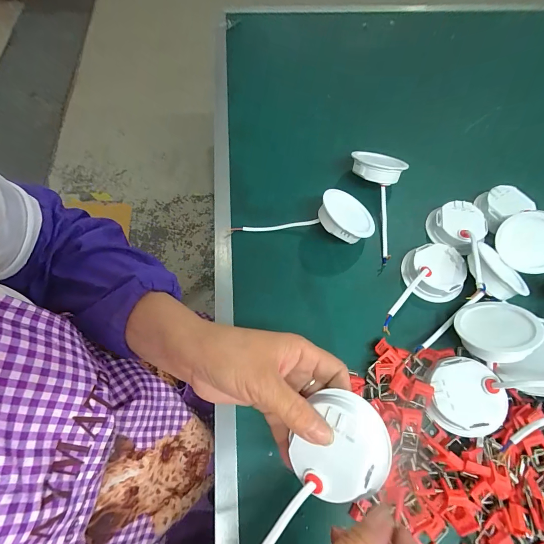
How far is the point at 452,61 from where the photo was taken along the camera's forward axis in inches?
26.92

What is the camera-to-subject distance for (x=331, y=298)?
0.351 m

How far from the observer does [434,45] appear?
0.627 metres

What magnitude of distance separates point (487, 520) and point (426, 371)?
127mm

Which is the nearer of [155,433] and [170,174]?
[155,433]

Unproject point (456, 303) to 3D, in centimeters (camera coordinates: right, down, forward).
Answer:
(20.7, 3.6, 33.4)

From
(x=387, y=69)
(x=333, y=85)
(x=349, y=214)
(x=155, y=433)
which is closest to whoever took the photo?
(x=155, y=433)

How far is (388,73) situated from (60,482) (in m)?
0.887

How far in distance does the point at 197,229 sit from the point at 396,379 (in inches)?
45.07

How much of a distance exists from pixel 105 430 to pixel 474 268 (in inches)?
14.64

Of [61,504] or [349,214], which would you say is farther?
[349,214]

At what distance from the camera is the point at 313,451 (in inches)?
7.96

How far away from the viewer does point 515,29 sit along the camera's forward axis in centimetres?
61.3

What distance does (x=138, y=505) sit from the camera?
0.266 m

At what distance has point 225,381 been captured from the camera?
0.667ft

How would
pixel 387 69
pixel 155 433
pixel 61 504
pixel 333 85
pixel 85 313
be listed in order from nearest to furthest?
pixel 61 504
pixel 85 313
pixel 155 433
pixel 387 69
pixel 333 85

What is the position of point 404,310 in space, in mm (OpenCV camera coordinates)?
(150, 44, 339)

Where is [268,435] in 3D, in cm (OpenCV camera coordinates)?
(-0.3, 15.3, 28.3)

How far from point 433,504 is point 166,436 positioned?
0.248 meters

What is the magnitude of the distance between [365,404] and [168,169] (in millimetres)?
1515

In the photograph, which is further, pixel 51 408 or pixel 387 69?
pixel 387 69

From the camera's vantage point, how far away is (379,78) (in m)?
0.746

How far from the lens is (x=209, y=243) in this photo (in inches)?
49.90
